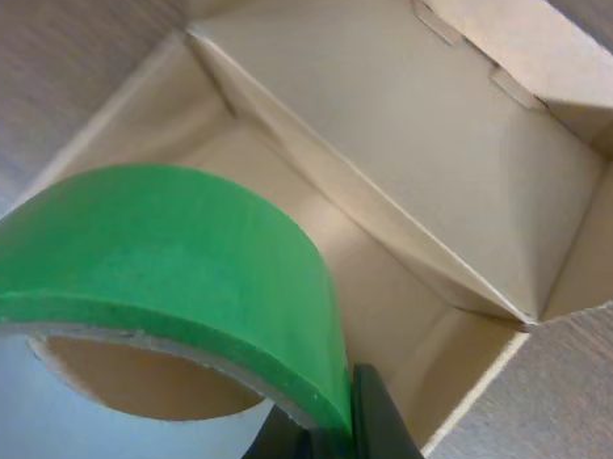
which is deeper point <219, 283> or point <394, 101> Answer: point <394, 101>
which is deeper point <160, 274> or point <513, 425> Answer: point <513, 425>
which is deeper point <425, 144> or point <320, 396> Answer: point <425, 144>
